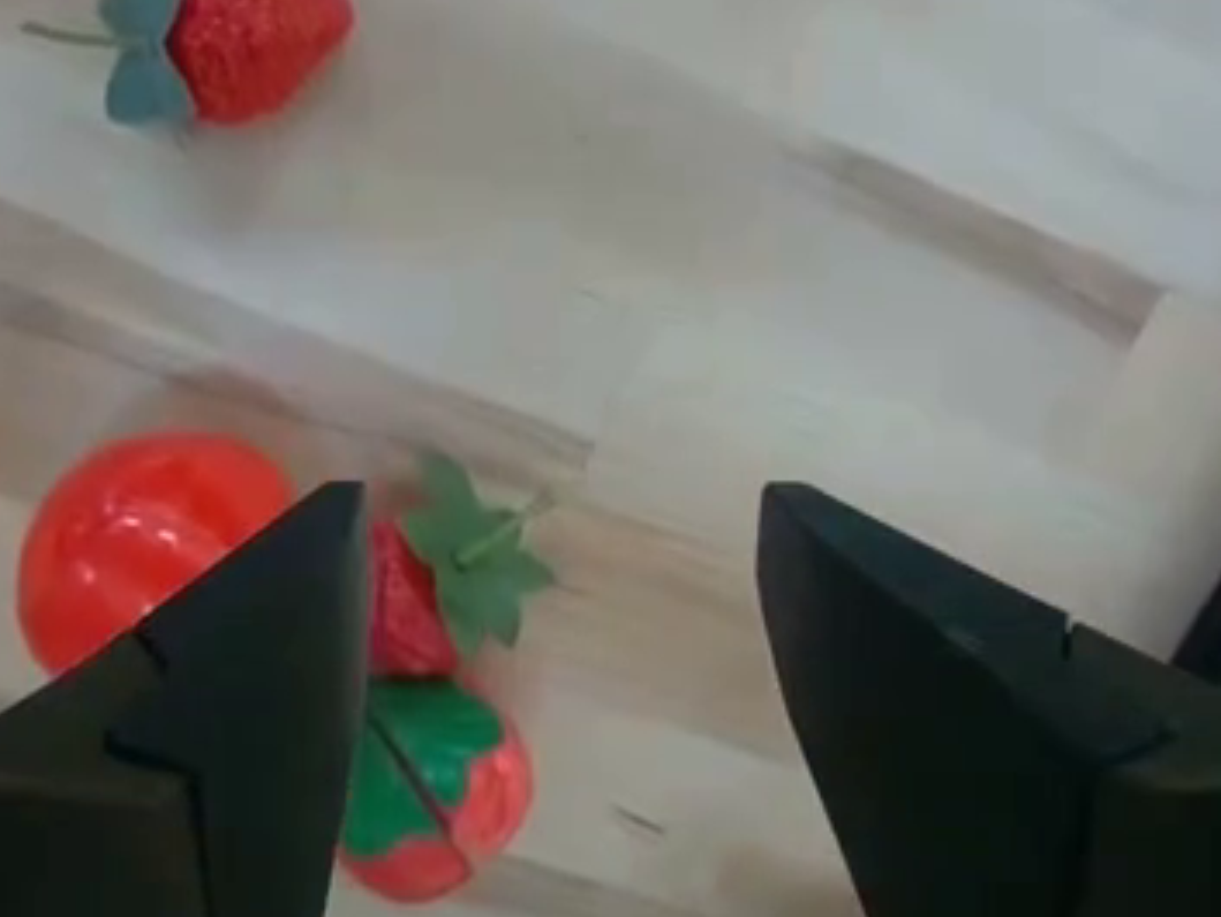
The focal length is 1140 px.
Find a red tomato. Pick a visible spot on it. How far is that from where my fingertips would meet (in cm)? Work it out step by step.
Where the fingertips would meet: at (593, 531), depth ~ 10.9 cm
Red tomato: at (164, 500), depth ~ 20.0 cm
Forward = object depth - fingertip depth = 20.0 - 10.9 = 9.1 cm
Right of the fingertips ~ -6.7 cm
Down from the fingertips ~ 1.0 cm
Distance = sqrt(forward**2 + right**2 + down**2) = sqrt(9.1**2 + (-6.7)**2 + 1.0**2) = 11.3 cm
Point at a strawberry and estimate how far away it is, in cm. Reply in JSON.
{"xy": [226, 19], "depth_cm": 18.4}
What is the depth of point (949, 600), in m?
0.080
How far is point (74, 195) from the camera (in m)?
0.218
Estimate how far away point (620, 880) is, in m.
0.265
